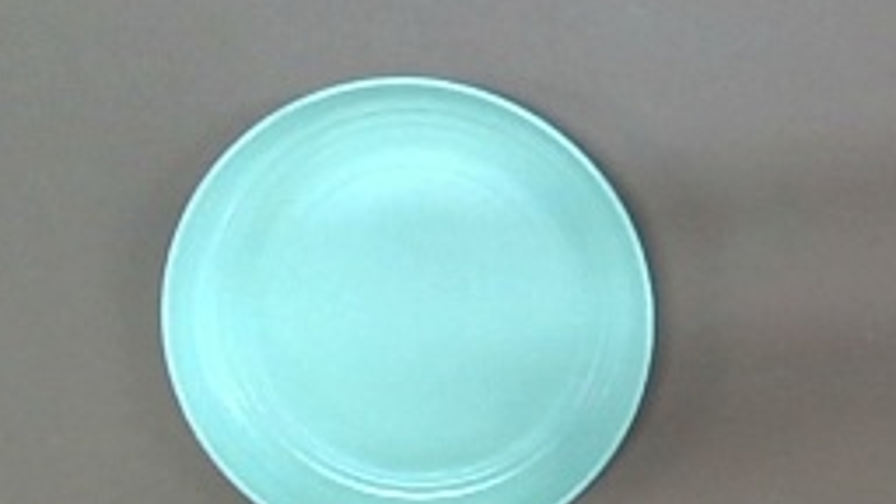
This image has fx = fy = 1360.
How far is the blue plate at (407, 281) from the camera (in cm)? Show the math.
Physical span ≈ 19.6 cm
Edges: (235, 146), (579, 490)
Span in pixels = √((579 - 235)² + (490 - 146)²) = 486 px
Depth = focal length · physical span / span in pixels = 1360 · 19.6 / 486 = 54.8 cm
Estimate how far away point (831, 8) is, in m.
0.55
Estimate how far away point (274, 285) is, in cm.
56.3
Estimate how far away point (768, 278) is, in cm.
56.2
